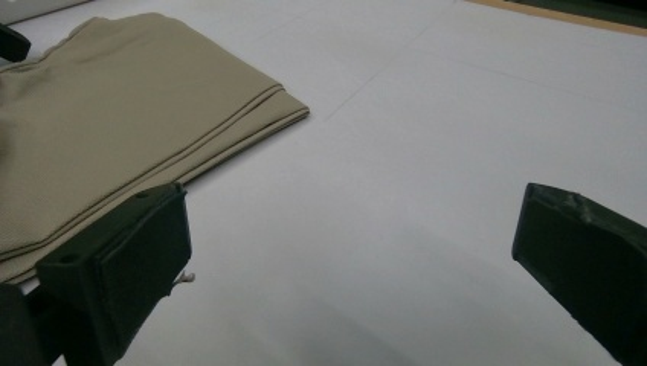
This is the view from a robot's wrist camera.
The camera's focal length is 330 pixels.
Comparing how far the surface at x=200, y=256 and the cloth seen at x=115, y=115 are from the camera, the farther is the cloth seen at x=115, y=115.
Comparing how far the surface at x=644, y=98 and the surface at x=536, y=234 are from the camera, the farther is the surface at x=644, y=98.
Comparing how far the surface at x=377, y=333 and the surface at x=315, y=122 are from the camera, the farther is the surface at x=315, y=122.
